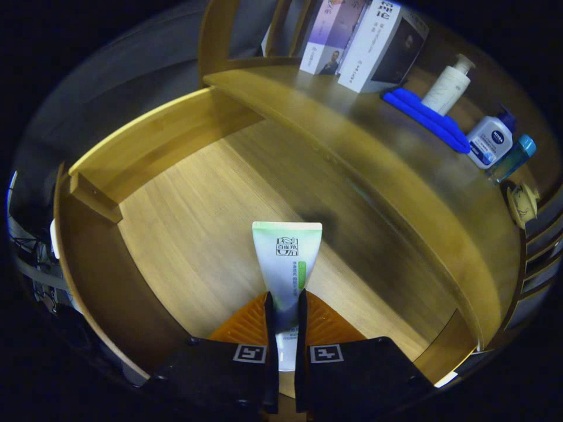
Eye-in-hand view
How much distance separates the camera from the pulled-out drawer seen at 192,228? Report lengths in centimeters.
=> 18.8cm
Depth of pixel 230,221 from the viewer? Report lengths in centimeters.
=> 19.5cm
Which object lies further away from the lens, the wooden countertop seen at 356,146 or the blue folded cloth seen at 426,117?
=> the blue folded cloth
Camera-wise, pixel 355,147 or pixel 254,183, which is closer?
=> pixel 355,147
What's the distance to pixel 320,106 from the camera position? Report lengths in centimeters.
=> 14.5cm
